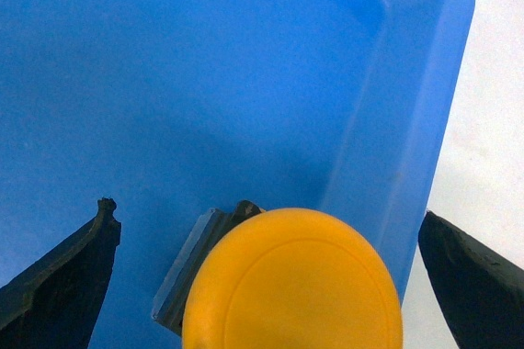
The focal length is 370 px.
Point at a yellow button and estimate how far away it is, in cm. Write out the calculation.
Position in the image: (294, 281)
Endpoints: (195, 280), (391, 280)
Apparent span = 391 − 195 = 196 px
Real span ≈ 3.5 cm
Distance = focal length × real span ÷ apparent span = 370 × 3.5 ÷ 196 = 6.6 cm
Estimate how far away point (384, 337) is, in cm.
6.3
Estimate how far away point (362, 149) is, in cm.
14.3
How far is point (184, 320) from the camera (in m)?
0.061
